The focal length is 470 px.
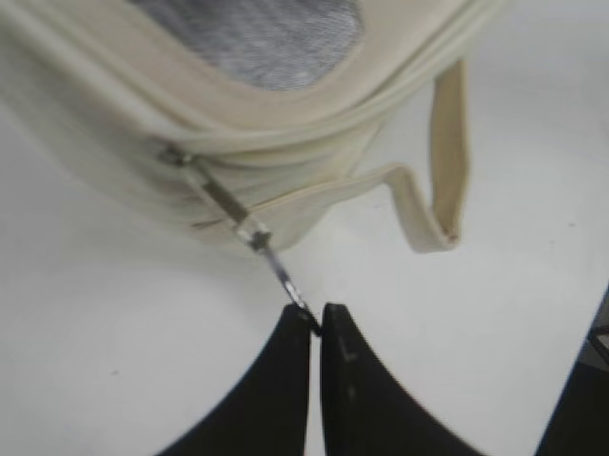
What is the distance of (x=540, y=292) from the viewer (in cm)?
21.6

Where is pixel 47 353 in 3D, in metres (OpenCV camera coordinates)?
(-0.094, 0.050, 0.170)

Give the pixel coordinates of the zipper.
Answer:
(249,231)

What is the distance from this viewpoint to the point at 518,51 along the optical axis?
0.777 ft

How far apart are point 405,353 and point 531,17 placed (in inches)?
7.18

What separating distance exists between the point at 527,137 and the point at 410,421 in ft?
0.64

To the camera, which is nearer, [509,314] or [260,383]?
[260,383]

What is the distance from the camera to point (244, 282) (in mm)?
189

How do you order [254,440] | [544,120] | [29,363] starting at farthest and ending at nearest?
1. [544,120]
2. [29,363]
3. [254,440]

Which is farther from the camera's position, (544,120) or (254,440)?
(544,120)

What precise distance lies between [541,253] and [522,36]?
0.362ft

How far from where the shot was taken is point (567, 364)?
21.5 centimetres

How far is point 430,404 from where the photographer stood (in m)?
0.20

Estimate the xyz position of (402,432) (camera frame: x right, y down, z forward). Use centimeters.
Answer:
(1.4, 3.1, 6.8)

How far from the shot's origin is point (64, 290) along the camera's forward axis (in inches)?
6.93

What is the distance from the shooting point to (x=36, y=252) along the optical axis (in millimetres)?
178

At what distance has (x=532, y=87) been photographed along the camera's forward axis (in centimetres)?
23.4
